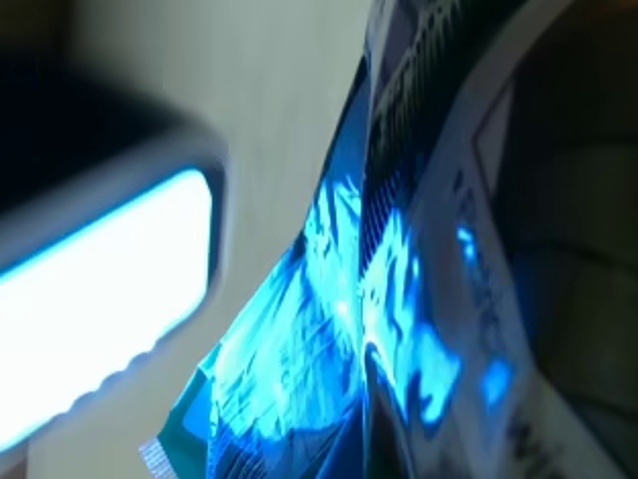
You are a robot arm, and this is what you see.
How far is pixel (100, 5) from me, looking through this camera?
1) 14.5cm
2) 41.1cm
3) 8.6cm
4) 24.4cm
4
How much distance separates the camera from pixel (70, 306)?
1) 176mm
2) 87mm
1
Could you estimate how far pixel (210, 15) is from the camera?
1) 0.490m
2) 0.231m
2
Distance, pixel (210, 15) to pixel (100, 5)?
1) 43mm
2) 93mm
1
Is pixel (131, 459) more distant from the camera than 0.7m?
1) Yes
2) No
2
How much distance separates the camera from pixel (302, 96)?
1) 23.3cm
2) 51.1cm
1
